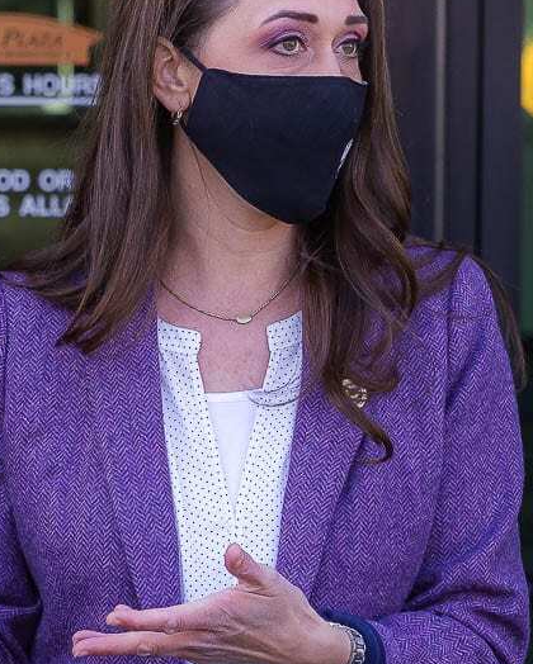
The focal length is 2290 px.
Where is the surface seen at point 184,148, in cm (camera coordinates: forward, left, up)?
(253, 9, 20)

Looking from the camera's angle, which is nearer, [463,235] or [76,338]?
[76,338]

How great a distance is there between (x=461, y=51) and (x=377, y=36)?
81.3 inches

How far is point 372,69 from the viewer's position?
2488 millimetres

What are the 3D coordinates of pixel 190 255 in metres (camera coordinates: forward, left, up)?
(2.50, 0.08, 0.08)

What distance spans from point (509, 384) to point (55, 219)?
87.1 inches

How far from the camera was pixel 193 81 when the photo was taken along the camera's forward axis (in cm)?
247

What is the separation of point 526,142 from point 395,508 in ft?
7.72

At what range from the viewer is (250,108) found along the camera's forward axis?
2414mm

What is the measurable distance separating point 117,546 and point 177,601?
86mm

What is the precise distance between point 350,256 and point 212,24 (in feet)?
0.93

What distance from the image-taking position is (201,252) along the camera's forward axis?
2497 millimetres

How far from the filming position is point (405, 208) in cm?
255

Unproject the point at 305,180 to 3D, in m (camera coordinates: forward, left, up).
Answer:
(2.41, -0.04, 0.16)

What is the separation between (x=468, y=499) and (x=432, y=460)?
56 mm

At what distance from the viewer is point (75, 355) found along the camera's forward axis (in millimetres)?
2394

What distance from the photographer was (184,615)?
1.99m

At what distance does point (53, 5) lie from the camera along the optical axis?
4521 millimetres

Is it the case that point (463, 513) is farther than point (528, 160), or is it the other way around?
point (528, 160)

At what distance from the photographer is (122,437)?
2.33 m
